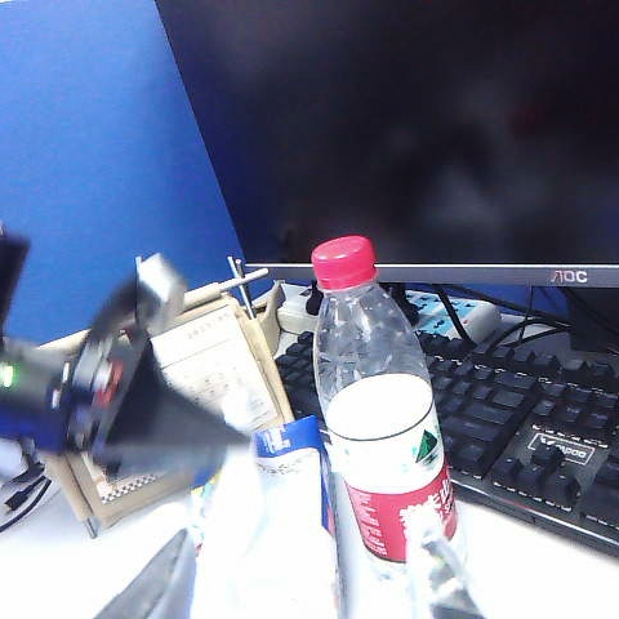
is it lined up with the red-capped bottle within 5 centimetres or not
No
